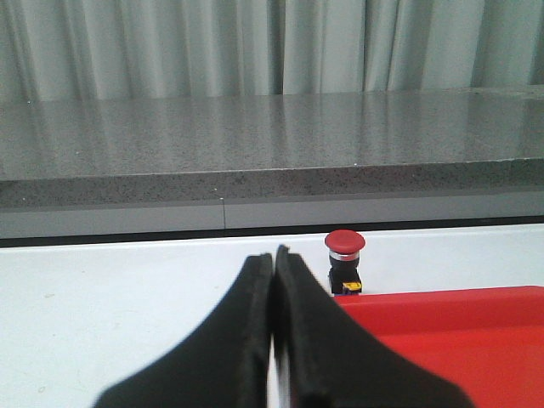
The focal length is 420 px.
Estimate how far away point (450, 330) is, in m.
0.382
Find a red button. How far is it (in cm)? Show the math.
Pixel: (342, 241)
Edges: (325, 241), (365, 241)
Size in pixels = 365 - 325 = 40 px
Real size ~ 3.8 cm
Distance from the camera = focal length * real size / size in pixels = 420 * 3.8 / 40 = 39.9 cm
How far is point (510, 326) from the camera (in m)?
0.384
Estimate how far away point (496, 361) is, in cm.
35.0
